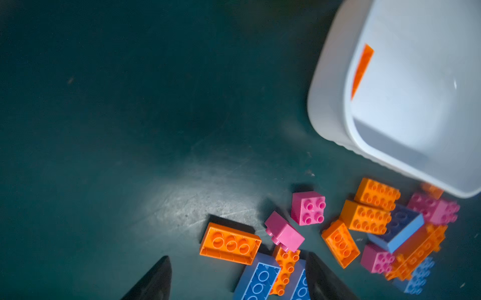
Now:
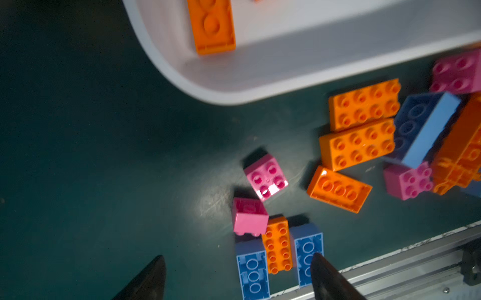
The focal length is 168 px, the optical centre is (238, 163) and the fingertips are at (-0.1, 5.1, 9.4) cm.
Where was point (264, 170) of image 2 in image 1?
[315, 202]
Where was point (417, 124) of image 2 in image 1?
[399, 224]
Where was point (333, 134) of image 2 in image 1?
[357, 203]
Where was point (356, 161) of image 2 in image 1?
[365, 229]
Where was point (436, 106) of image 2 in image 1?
[413, 218]
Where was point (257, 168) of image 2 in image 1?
[311, 197]
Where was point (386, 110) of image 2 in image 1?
[387, 206]
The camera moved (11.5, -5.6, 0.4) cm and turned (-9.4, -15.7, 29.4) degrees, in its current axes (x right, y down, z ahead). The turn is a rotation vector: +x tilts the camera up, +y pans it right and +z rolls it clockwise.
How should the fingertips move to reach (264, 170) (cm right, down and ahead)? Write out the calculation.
In image 1: (315, 202)
Lens distortion: small
With the camera's turn undone = (315, 202) rotated by (9.4, 15.7, -29.4) degrees = (382, 116)
Parallax in x = 382 - 264 = 118 px
Pixels from centre = 382 - 238 = 144 px
Depth = (focal length * move right - pixels from centre * move ahead) / parallax = (168 * 11.5 - 144 * 0.4) / 118 = (1932 - 57.6) / 118 = 1874.4 / 118 = 15.9 cm
Right of the camera = (x - centre x) * depth / focal length = (264 - 238) * 15.9 / 168 = 2.5 cm
Down from the camera = (y - centre y) * depth / focal length = (170 - 163) * 15.9 / 168 = 0.7 cm
Offset = (right, down, depth) - fingertips = (2.5, 0.7, 15.9) - (-0.1, 5.1, 9.4) = (2.6, -4.4, 6.5) cm
Is that point where the fingertips would close? no
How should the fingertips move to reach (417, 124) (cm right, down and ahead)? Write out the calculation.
In image 1: (399, 224)
Lens distortion: small
With the camera's turn undone = (399, 224) rotated by (9.4, 15.7, -29.4) degrees = (528, 78)
Parallax in x = 528 - 417 = 111 px
Pixels from centre = 528 - 238 = 290 px
Depth = (focal length * move right - pixels from centre * move ahead) / parallax = (168 * 11.5 - 290 * 0.4) / 111 = (1932 - 116) / 111 = 1816 / 111 = 16.4 cm
Right of the camera ≈ 17.5 cm
Down from the camera ≈ -3.6 cm
Offset = (right, down, depth) - fingertips = (17.5, -3.6, 16.4) - (-0.1, 5.1, 9.4) = (17.6, -8.7, 7.0) cm
Is that point where the fingertips would close? no
